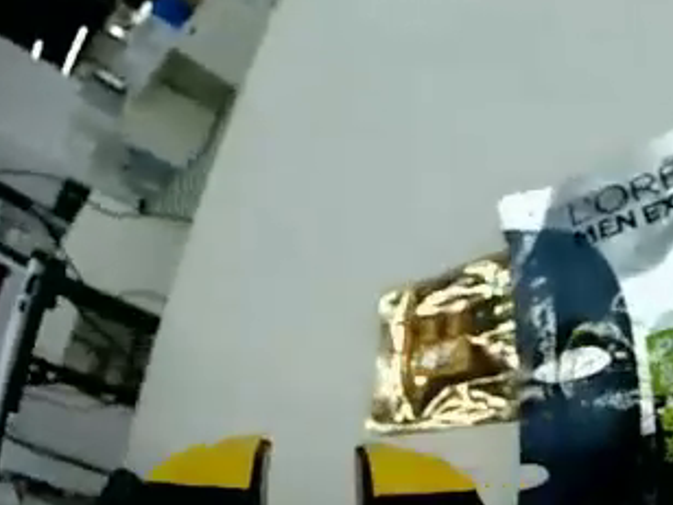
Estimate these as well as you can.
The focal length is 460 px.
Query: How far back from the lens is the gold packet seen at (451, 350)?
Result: 16.7 centimeters or so.
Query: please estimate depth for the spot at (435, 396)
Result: Its depth is about 16.3 centimeters.
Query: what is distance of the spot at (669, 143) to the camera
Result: About 12.4 centimeters from the camera.
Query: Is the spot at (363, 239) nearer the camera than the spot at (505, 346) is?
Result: no
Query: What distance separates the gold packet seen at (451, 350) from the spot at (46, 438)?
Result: Close to 163.6 centimeters.
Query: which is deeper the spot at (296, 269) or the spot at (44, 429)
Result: The farther one is the spot at (44, 429).
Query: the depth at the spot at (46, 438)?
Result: I'd say 128.0 centimeters.
